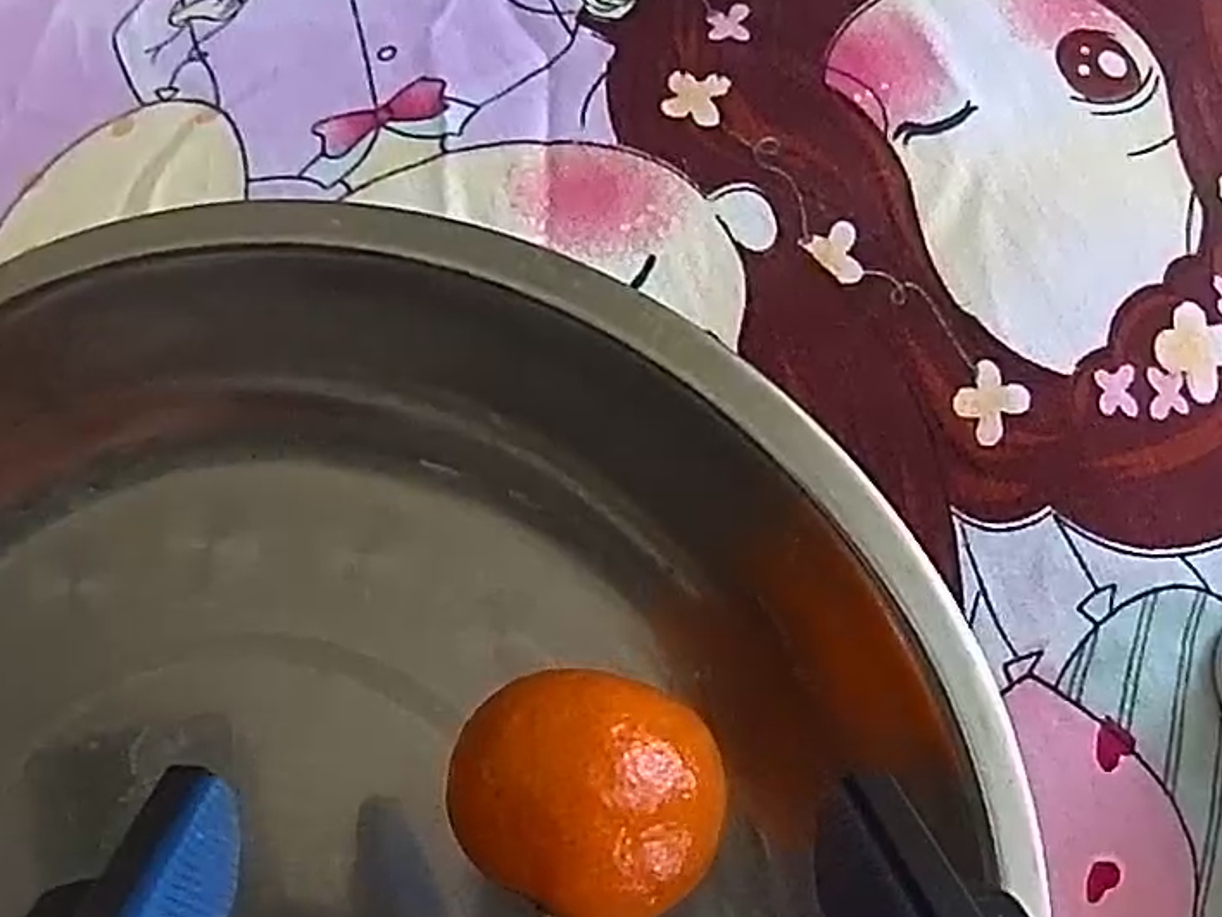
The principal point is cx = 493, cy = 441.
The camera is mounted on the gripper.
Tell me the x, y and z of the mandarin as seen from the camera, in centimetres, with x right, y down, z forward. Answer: (0.9, 3.6, 12.6)
